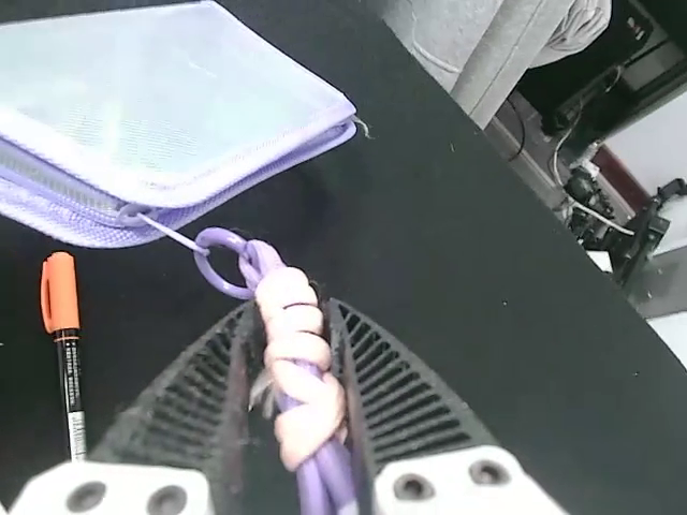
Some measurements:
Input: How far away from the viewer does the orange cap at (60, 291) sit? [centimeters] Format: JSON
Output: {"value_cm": 24.1}
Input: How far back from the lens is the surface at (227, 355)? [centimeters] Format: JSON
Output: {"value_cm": 10.8}
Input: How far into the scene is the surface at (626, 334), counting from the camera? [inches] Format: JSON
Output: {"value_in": 15.0}
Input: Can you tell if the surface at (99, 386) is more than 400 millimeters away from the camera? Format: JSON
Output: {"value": false}
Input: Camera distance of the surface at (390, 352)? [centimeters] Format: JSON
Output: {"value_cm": 10.9}
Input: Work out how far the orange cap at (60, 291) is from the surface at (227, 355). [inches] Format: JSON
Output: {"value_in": 6.8}
